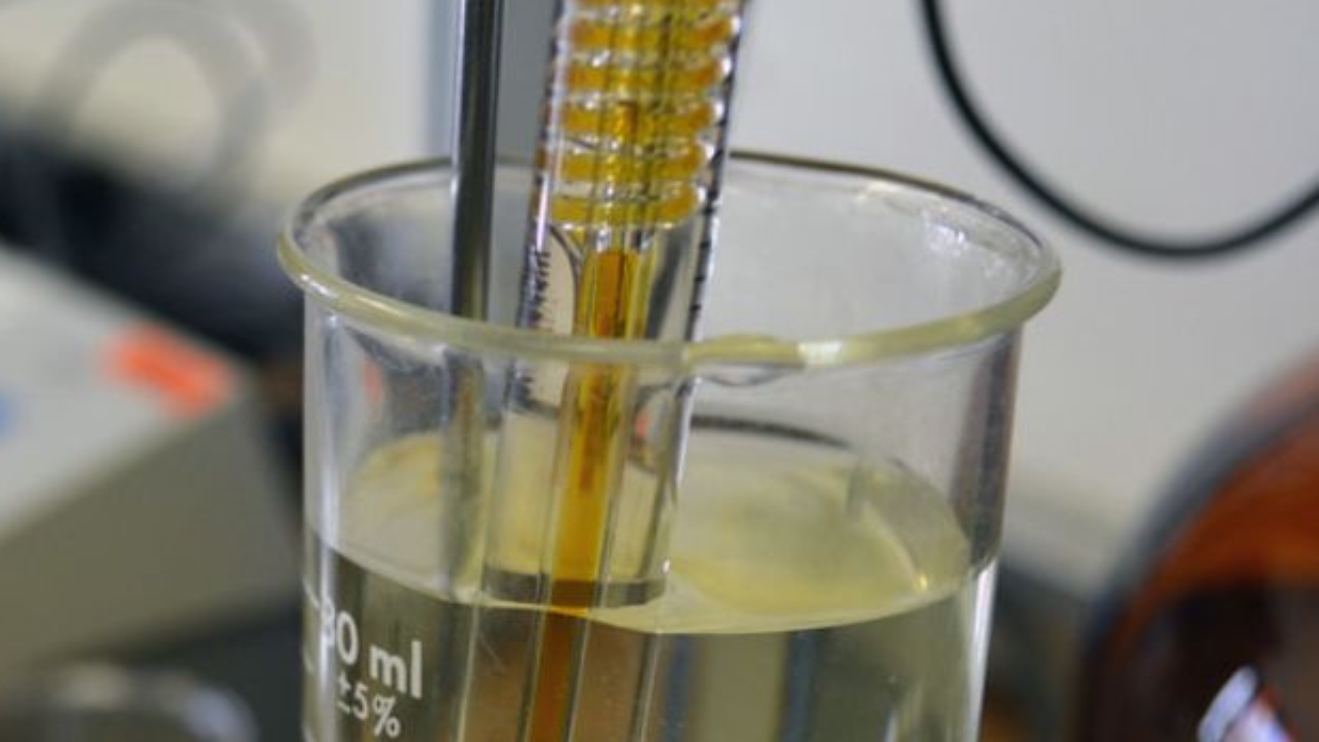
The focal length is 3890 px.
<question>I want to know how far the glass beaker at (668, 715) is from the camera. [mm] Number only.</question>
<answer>265</answer>
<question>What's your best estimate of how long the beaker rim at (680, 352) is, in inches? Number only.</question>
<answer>2.0</answer>
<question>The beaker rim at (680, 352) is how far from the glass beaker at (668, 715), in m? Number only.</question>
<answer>0.028</answer>
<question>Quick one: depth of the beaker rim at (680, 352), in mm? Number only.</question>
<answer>249</answer>
